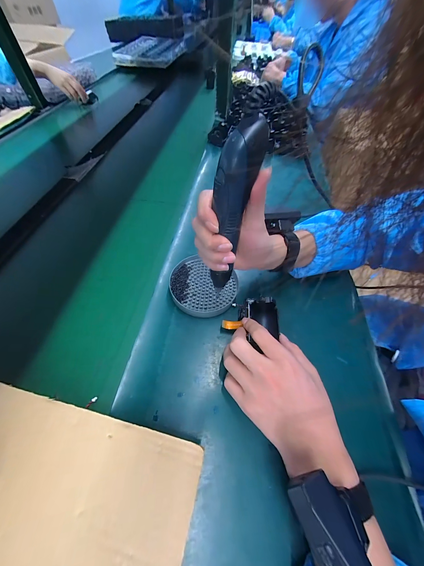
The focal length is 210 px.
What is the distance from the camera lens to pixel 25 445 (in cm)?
20.6

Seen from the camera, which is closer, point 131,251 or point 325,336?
point 325,336

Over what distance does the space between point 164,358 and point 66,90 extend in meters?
1.134

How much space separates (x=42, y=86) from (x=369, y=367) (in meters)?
1.332

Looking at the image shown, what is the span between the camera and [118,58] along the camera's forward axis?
3.802 feet

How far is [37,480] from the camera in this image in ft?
0.630

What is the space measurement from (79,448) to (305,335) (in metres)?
0.315

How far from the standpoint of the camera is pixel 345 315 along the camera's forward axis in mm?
366

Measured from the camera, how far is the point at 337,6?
726mm

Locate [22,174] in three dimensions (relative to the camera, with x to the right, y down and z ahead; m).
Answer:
(-0.581, -0.332, 0.650)

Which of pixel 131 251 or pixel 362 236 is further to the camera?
pixel 131 251

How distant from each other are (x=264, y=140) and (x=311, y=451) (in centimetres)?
29.6

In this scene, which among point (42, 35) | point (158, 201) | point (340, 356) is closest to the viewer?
point (340, 356)

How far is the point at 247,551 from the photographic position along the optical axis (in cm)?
20.7

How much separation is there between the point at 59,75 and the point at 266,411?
123.5 cm

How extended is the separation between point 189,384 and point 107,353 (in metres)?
0.125

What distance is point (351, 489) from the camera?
19.0 cm

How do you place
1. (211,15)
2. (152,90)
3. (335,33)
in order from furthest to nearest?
1. (211,15)
2. (152,90)
3. (335,33)

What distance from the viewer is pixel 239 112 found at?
2.407ft

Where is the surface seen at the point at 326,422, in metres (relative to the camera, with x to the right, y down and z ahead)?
(0.121, 0.148, 0.226)

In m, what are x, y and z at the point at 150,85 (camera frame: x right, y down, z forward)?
(-0.304, -0.982, 1.056)

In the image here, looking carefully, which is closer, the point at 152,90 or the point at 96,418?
the point at 96,418

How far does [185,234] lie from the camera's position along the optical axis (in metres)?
0.443
